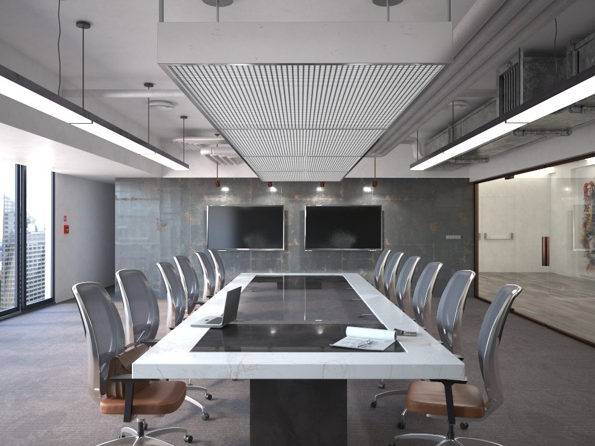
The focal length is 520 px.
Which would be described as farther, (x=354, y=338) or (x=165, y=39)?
(x=354, y=338)

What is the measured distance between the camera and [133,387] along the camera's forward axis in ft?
10.1

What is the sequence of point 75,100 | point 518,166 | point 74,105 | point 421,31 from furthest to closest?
point 518,166, point 75,100, point 74,105, point 421,31

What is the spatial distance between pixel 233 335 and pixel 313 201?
24.1ft

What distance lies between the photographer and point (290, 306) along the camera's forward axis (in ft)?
16.4

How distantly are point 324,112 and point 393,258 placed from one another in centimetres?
398

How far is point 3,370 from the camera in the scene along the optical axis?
17.9ft

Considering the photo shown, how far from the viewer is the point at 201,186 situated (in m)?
10.9

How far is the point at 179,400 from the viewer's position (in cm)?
326

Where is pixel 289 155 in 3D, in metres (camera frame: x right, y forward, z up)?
(-0.09, 5.65, 0.74)

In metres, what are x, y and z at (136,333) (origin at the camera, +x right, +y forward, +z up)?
(-1.30, 4.16, -0.89)

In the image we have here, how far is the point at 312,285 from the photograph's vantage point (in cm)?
675

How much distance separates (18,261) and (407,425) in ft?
24.8

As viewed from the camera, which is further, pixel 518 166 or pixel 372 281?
pixel 372 281

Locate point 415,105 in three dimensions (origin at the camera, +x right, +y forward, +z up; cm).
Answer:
(125, 546, 125)

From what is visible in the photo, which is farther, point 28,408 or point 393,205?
point 393,205

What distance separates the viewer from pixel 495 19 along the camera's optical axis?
3.19 meters

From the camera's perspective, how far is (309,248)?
10.8 meters

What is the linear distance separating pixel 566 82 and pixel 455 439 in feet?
8.23

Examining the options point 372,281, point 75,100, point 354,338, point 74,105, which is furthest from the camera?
point 372,281

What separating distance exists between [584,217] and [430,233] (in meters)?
4.28

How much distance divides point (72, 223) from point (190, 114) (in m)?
4.19

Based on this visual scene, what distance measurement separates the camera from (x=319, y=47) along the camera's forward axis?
239 centimetres
